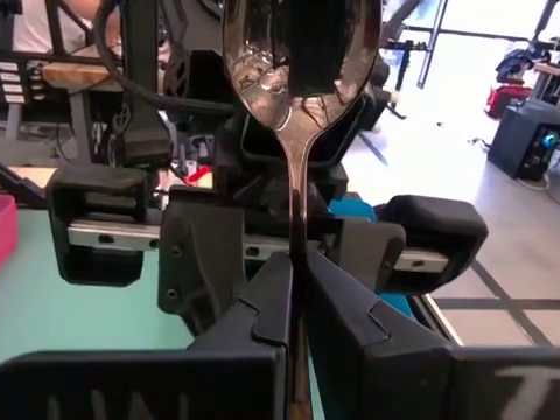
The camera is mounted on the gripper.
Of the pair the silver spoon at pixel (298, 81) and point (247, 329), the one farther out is the silver spoon at pixel (298, 81).
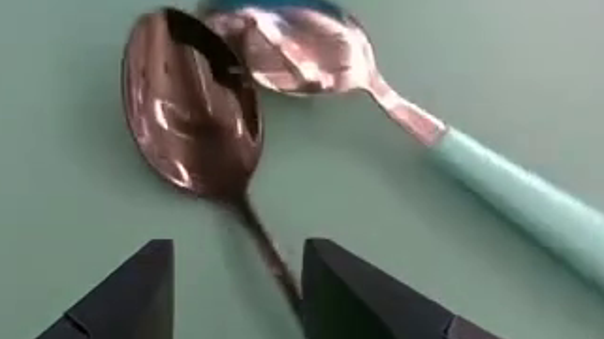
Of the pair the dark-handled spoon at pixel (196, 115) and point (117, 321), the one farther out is the dark-handled spoon at pixel (196, 115).
